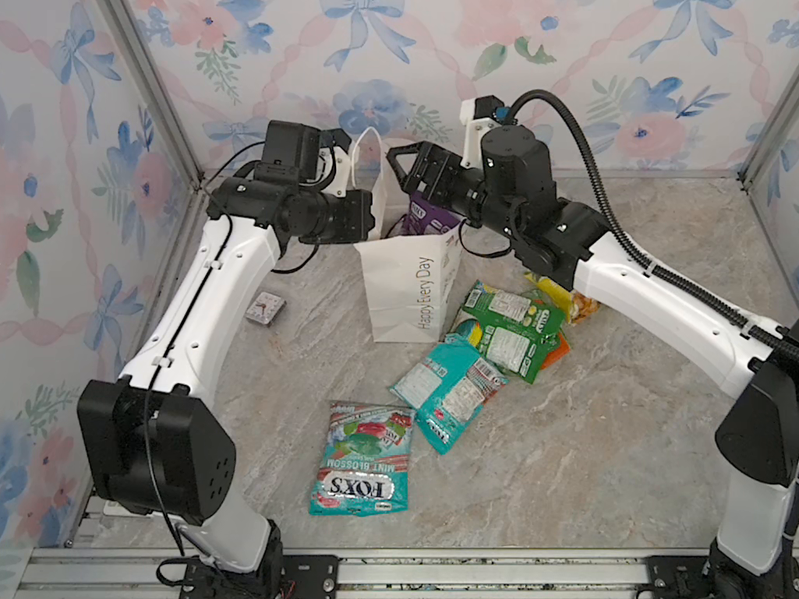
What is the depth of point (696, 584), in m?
0.751
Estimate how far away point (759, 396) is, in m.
0.460
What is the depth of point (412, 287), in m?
0.849
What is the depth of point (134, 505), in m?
0.465
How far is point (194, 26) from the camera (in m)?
1.003
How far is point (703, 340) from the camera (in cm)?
50.7
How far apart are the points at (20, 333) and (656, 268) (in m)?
0.770
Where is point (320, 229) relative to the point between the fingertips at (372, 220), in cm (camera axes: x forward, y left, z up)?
-13.6, 4.6, -1.3
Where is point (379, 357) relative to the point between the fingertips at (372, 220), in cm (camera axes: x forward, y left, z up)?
13.6, 0.4, -22.3
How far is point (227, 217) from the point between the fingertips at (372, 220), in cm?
29.8
